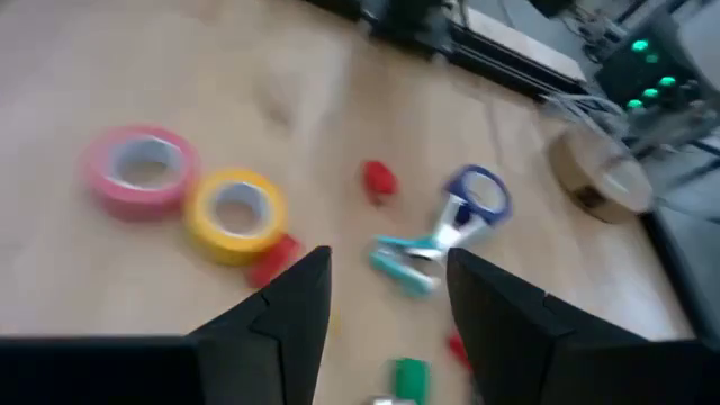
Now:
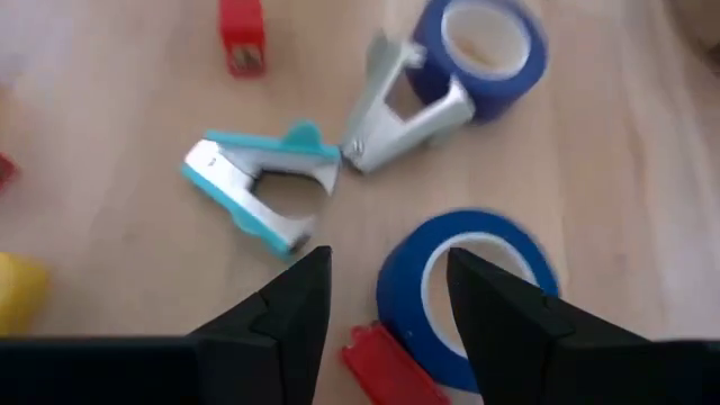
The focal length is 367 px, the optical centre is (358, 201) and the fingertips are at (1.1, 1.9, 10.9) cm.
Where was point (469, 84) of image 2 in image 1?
[483, 215]
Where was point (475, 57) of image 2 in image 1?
[481, 201]
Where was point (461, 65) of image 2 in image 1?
[479, 206]
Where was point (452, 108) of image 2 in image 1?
[479, 226]
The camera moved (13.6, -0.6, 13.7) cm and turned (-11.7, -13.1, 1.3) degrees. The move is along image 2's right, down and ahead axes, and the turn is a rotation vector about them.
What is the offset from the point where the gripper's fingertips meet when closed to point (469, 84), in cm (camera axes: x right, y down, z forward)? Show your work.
In image 1: (483, 215)
Lens distortion: small
Corrected for the turn = (483, 215) rotated by (11.7, 13.1, -1.3) degrees = (589, 132)
Shift in x = 589 − 469 = 120 px
Pixels from centre = 589 − 358 = 231 px
Depth = (focal length × move right − pixels from centre × move ahead) ÷ shift = (367 × 13.6 − 231 × 13.7) ÷ 120 = (4991.2 − 3164.7) ÷ 120 = 1826.5 ÷ 120 = 15.2 cm
Right of the camera = (x − centre x) × depth ÷ focal length = (469 − 358) × 15.2 ÷ 367 = 4.6 cm
Down from the camera = (y − centre y) × depth ÷ focal length = (84 − 201) × 15.2 ÷ 367 = -4.8 cm
From the fingertips = (right, down, depth) − fingertips = (4.6, -4.8, 15.2) − (1.1, 1.9, 10.9) = (3.5, -6.7, 4.3) cm
Would the fingertips close on that exact spot? no
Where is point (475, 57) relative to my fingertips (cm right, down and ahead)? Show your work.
In image 1: (481, 201)
Lens distortion: small
Corrected for the turn = (481, 201) rotated by (11.7, 13.1, -1.3) degrees = (588, 116)
Shift in x = 588 − 475 = 113 px
Pixels from centre = 588 − 358 = 230 px
Depth = (focal length × move right − pixels from centre × move ahead) ÷ shift = (367 × 13.6 − 230 × 13.7) ÷ 113 = (4991.2 − 3151) ÷ 113 = 1840.2 ÷ 113 = 16.3 cm
Right of the camera = (x − centre x) × depth ÷ focal length = (475 − 358) × 16.3 ÷ 367 = 5.2 cm
Down from the camera = (y − centre y) × depth ÷ focal length = (57 − 201) × 16.3 ÷ 367 = -6.4 cm
From the fingertips = (right, down, depth) − fingertips = (5.2, -6.4, 16.3) − (1.1, 1.9, 10.9) = (4.1, -8.3, 5.4) cm
Would the fingertips close on that exact spot? no
